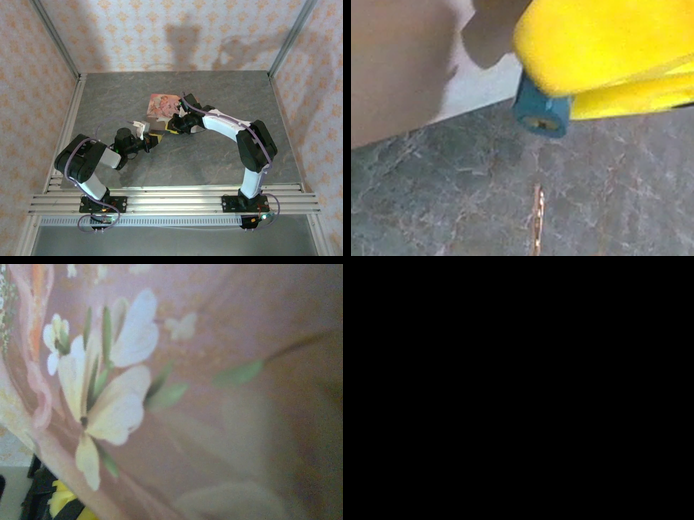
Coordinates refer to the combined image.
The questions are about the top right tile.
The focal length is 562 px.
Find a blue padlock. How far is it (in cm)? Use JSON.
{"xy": [540, 111], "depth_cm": 10.8}
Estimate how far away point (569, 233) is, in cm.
21.9
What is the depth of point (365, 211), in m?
0.17
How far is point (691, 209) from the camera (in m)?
0.28
